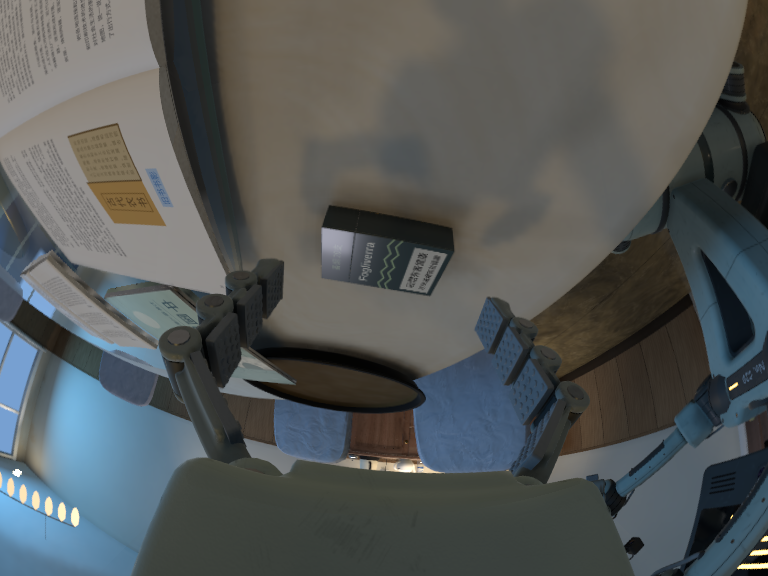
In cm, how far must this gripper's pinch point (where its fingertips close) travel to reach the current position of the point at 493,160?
10.3

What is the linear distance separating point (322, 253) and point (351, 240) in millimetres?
26

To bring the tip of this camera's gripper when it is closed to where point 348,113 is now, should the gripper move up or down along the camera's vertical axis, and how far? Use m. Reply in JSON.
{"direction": "up", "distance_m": 0.100}

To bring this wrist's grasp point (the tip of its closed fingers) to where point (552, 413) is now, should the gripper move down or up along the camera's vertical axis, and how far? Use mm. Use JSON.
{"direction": "down", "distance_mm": 34}

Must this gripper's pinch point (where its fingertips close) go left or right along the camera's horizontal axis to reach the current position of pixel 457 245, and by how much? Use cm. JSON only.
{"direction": "right", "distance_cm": 5.5}

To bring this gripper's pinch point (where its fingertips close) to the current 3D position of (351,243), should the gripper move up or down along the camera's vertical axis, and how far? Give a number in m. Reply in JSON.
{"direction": "up", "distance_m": 0.036}

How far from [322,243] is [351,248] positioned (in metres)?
0.020

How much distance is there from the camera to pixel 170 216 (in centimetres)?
14.2

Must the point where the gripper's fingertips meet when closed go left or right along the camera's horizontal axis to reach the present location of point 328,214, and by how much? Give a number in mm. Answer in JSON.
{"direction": "left", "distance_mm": 37}

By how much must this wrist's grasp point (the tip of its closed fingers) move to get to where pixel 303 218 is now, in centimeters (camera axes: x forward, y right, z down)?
(5.4, -6.0, -5.7)

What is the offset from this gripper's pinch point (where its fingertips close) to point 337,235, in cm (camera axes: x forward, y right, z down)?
(3.4, -3.1, -4.0)

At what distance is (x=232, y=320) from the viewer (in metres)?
0.091

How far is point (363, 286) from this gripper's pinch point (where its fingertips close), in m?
0.121

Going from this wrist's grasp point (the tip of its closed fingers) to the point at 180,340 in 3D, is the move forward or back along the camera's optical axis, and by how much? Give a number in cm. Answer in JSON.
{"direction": "back", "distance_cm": 7.7}

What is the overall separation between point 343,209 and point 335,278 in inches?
2.23

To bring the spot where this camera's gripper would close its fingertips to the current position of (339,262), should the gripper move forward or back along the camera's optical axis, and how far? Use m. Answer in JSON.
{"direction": "forward", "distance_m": 0.056}

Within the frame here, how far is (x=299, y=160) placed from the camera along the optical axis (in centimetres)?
16.2

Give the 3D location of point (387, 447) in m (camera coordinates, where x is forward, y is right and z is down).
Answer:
(2.080, 0.028, 1.276)

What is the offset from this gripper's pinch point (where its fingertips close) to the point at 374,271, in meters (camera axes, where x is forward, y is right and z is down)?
(0.062, -0.008, -0.018)

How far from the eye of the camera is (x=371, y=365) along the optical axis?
414 mm
